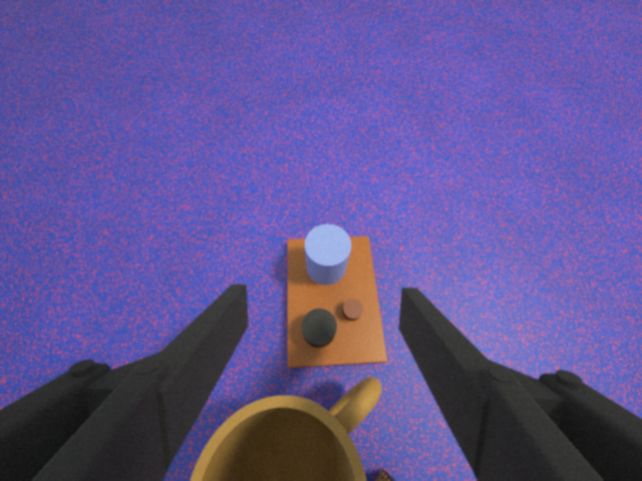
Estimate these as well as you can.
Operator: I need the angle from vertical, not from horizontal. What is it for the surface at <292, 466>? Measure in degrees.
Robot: 90
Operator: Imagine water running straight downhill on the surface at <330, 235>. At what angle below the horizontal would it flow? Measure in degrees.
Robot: 0
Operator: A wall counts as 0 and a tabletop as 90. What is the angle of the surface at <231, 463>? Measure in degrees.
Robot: 4
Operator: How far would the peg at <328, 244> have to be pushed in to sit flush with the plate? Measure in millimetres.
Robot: 40
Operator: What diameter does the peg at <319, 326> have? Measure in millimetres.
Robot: 24
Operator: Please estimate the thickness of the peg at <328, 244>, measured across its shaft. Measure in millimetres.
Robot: 31
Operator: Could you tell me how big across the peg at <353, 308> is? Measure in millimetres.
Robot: 14
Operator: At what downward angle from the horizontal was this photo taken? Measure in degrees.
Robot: 63
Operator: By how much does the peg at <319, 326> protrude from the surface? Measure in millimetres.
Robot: 18
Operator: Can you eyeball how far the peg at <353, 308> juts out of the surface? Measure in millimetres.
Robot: 10
